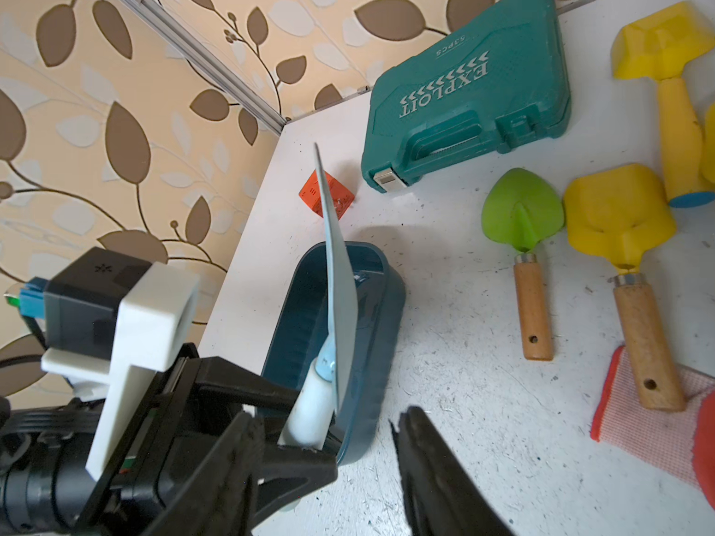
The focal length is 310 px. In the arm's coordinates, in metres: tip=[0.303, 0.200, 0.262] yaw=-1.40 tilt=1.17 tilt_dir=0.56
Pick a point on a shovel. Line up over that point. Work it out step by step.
Shovel: pixel (621, 221)
Where the gripper would land: (530, 450)
Error right in the image ≈ 0.115 m
Error up in the image ≈ 0.145 m
Image right, in the arm's axes = (cos(yaw), sin(yaw)) = (cos(-1.40), sin(-1.40)) = (0.170, -0.985)
Image up, in the arm's axes = (-sin(yaw), cos(yaw)) = (0.985, 0.170)
Move = error right × image right + error up × image up = 0.115 × (0.170, -0.985) + 0.145 × (0.985, 0.170) = (0.162, -0.089) m
New position = tip + move = (0.303, 0.200) + (0.162, -0.089) = (0.465, 0.111) m
Length of the move = √(0.162² + (-0.089)²) = 0.185 m
Lined up already (within 0.02 m)? 0.185 ≥ 0.02, so no
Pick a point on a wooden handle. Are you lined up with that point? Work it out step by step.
Wooden handle: pixel (655, 373)
Where the gripper would land: (530, 450)
Error right in the image ≈ 0.092 m
Error up in the image ≈ 0.040 m
Image right, in the arm's axes = (cos(yaw), sin(yaw)) = (cos(-1.40), sin(-1.40)) = (0.170, -0.985)
Image up, in the arm's axes = (-sin(yaw), cos(yaw)) = (0.985, 0.170)
Move = error right × image right + error up × image up = 0.092 × (0.170, -0.985) + 0.040 × (0.985, 0.170) = (0.055, -0.084) m
New position = tip + move = (0.303, 0.200) + (0.055, -0.084) = (0.358, 0.116) m
Length of the move = √(0.055² + (-0.084)²) = 0.100 m
Lined up (within 0.02 m)? 0.100 ≥ 0.02, so no
